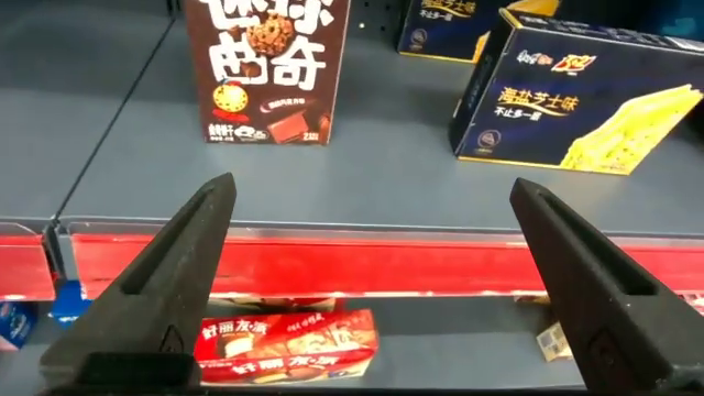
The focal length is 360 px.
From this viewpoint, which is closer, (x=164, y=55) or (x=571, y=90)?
(x=571, y=90)

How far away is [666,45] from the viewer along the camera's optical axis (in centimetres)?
24.0

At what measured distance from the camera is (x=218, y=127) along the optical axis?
0.247m

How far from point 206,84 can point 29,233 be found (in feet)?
0.417

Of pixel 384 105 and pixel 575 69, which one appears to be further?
pixel 384 105

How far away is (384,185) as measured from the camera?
0.848ft

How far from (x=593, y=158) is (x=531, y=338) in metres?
0.489

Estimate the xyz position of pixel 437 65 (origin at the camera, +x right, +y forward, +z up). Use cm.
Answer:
(9.9, 41.7, 15.3)

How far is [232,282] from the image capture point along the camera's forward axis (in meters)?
0.221

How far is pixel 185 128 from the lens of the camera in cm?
26.4

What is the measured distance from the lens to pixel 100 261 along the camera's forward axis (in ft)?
0.667

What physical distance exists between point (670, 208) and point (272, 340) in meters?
0.446

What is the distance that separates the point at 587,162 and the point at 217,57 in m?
0.299

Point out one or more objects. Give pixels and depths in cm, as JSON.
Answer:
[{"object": "brown biscuit box", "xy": [267, 66], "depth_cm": 22.2}, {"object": "red box", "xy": [285, 341], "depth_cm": 47.6}, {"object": "dark blue box", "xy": [578, 105], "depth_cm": 26.3}]

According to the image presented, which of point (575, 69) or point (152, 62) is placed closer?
point (575, 69)

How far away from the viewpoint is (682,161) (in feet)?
1.143

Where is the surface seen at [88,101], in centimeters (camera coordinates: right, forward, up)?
(-19.9, 26.9, 7.2)

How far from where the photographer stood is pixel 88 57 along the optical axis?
1.013 ft
